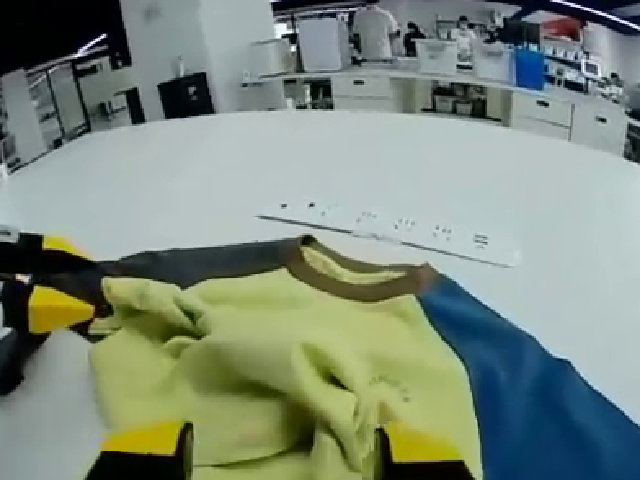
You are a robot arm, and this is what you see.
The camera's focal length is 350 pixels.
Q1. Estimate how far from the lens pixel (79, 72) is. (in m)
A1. About 4.538 m.

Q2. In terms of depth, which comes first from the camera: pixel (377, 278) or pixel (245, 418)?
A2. Pixel (245, 418).

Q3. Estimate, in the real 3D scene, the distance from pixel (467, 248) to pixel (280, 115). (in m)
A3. About 0.779 m.

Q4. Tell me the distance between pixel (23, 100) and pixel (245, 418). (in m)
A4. About 6.669 m.

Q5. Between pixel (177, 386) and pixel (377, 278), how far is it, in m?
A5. About 0.175 m.

